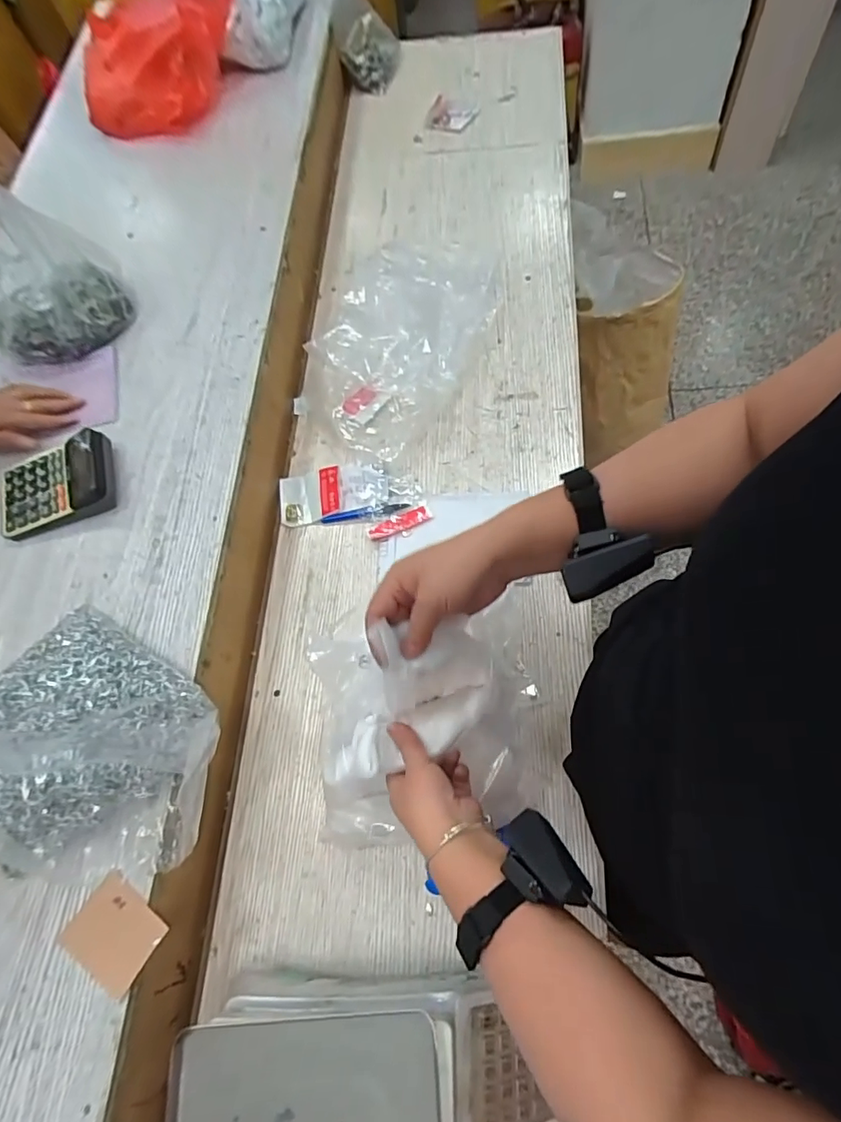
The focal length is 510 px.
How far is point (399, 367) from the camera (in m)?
0.72
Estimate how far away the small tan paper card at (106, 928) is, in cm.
49.5
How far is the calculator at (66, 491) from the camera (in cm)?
64.5
